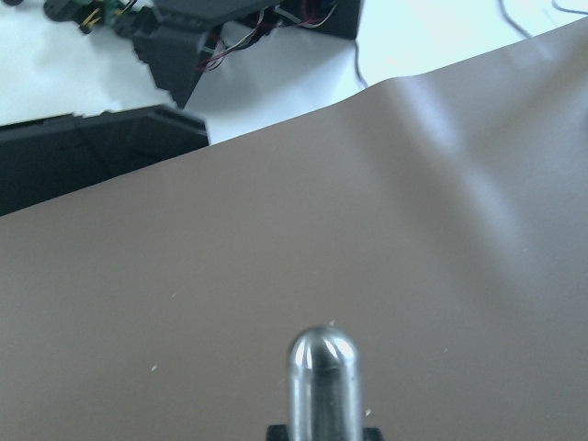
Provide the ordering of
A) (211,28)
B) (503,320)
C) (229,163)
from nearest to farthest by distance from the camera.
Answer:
(503,320) → (229,163) → (211,28)

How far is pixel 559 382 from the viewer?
352 millimetres

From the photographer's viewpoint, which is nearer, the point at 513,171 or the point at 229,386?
the point at 229,386

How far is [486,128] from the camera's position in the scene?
0.442 meters

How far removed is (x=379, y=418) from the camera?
33.7 cm

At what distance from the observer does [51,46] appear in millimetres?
581

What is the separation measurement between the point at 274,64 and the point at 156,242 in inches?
12.72

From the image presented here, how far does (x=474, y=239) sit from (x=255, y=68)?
0.364 meters

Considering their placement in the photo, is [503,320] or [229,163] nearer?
[503,320]

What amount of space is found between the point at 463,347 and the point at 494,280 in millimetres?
69

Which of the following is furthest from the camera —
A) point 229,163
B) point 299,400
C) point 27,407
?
point 229,163

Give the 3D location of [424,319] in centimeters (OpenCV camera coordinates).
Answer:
(11.2, 8.3, 36.7)

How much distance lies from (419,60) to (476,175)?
0.255 meters

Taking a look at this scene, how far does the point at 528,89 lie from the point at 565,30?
0.105 m

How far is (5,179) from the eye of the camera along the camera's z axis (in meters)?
0.401

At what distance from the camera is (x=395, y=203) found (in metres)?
0.407

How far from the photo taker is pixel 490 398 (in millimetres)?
346

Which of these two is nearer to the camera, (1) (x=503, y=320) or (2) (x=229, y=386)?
(2) (x=229, y=386)

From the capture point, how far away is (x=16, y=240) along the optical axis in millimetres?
377

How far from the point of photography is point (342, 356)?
153 millimetres

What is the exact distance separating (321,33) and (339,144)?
26.3 cm

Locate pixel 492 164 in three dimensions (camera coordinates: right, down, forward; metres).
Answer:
(0.198, -0.058, 0.427)

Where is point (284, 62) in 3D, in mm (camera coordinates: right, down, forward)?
(-14, -219, 586)
